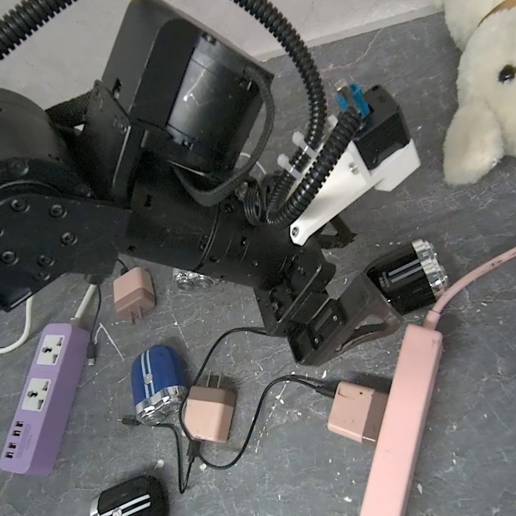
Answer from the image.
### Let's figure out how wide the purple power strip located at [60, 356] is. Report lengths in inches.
2.3

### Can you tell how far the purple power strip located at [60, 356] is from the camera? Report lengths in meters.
0.478

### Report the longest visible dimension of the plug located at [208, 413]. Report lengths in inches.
2.6

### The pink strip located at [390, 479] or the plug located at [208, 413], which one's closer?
pink strip

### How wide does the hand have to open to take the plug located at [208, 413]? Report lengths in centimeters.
4.6

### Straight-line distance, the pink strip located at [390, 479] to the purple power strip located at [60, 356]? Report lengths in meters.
0.389

